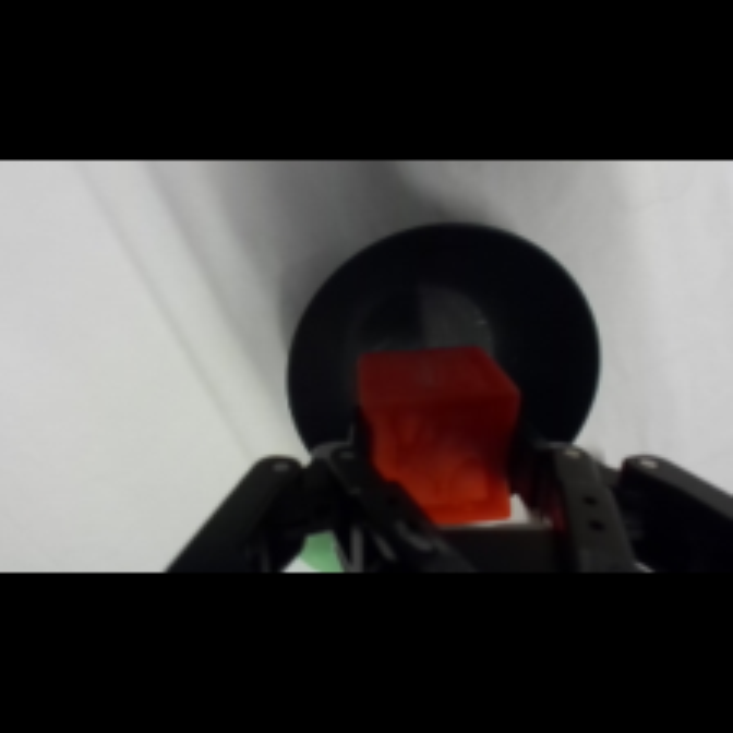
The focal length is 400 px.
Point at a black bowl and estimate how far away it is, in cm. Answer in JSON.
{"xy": [495, 292], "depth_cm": 25.3}
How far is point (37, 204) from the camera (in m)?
0.248
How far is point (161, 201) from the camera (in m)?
0.248
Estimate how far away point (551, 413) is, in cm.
24.6
